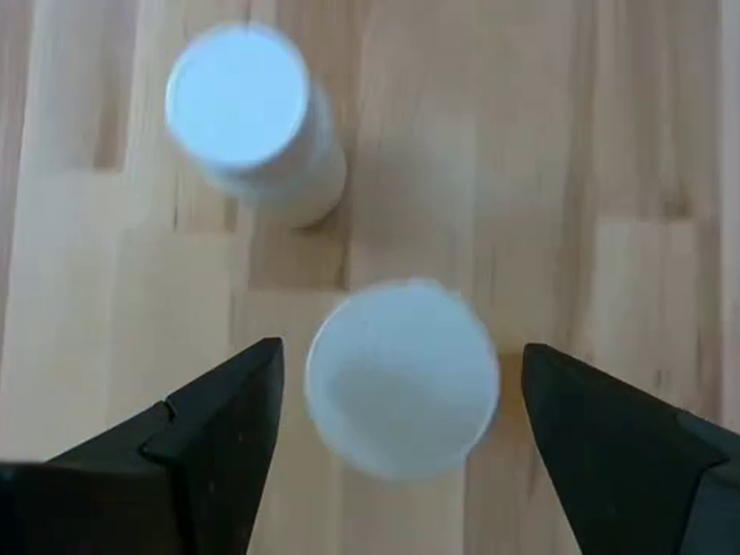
What distance separates the point at 529,161 from the camera? Answer: 183 millimetres.
Say which is nearer to the lens: the point at 252,302 or the point at 571,423. Answer: The point at 571,423.
Depth estimate for the point at 383,315, please. Answer: 117 millimetres.
Find the depth of the point at 67,396. Answer: 187 millimetres.
